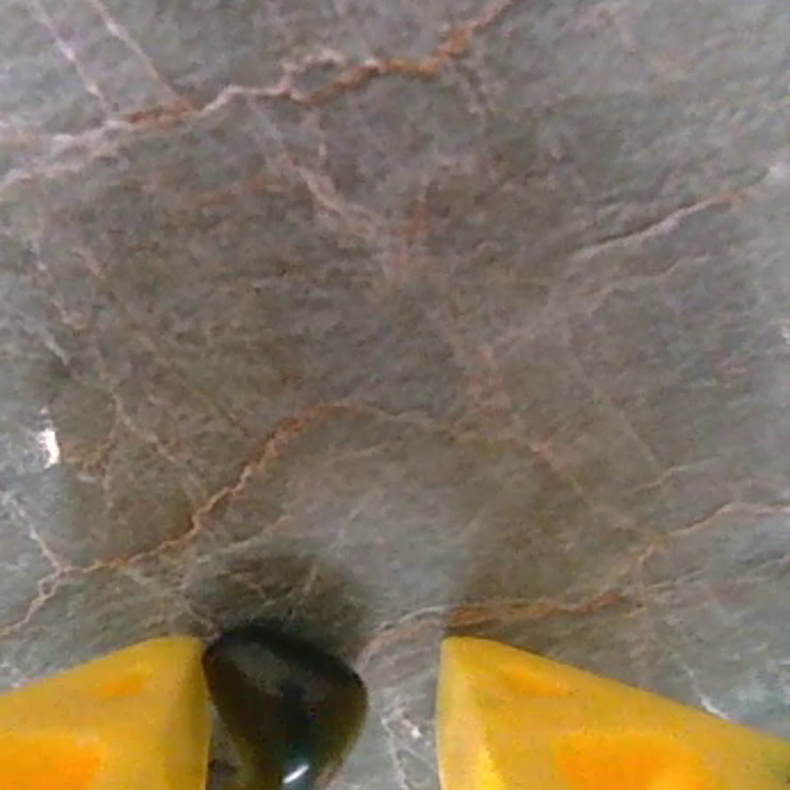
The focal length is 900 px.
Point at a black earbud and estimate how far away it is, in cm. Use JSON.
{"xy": [288, 702], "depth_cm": 8.6}
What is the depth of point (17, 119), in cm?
6.6
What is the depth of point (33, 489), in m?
0.083
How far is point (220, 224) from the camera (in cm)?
6.9
